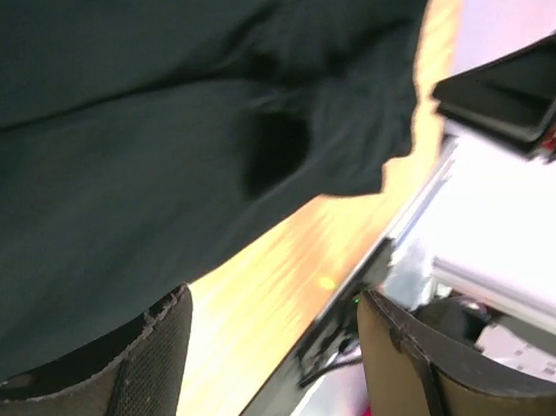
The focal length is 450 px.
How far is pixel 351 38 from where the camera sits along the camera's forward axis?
1.039ft

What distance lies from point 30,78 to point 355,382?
2.106 ft

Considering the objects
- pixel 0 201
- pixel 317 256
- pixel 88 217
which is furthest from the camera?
pixel 317 256

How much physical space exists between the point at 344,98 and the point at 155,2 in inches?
5.30

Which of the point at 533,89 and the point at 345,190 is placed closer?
the point at 533,89

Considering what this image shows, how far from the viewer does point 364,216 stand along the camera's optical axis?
1.589 ft

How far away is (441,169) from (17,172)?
60.4 centimetres

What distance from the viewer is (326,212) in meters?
0.404

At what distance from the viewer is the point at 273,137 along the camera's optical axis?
0.883 feet

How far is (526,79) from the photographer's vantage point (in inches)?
11.76

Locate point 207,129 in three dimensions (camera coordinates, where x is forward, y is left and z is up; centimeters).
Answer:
(23.2, 3.5, 4.0)

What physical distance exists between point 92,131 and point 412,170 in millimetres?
446

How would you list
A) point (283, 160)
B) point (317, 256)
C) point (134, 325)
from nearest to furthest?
point (134, 325), point (283, 160), point (317, 256)

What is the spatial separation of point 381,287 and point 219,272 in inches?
13.93

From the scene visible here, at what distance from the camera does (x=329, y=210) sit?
410mm

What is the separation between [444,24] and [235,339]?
0.380 metres

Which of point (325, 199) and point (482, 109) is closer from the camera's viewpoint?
point (482, 109)

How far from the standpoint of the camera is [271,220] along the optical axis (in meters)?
0.315

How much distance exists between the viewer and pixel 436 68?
0.502 metres

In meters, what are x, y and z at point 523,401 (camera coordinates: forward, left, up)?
(0.046, -0.026, -0.021)

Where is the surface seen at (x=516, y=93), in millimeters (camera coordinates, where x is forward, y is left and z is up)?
(302, -160, 77)

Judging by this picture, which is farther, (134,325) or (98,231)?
(98,231)

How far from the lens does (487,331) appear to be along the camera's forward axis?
443mm
